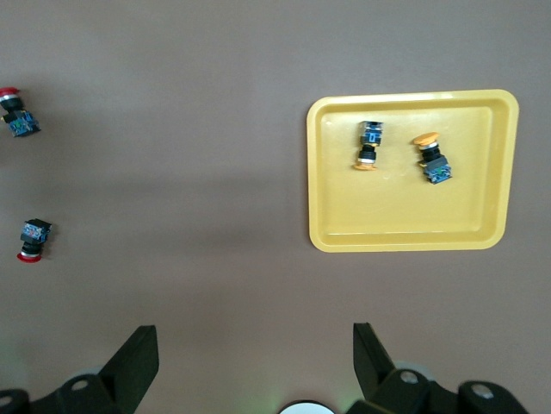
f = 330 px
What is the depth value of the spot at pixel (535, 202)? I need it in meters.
About 0.573 m

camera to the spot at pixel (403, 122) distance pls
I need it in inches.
About 22.0 in

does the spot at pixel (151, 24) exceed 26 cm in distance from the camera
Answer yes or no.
Yes

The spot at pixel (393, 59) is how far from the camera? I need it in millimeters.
About 537 mm

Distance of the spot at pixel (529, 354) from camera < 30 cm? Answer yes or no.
No

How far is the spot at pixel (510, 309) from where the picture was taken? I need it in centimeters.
About 62.0 cm

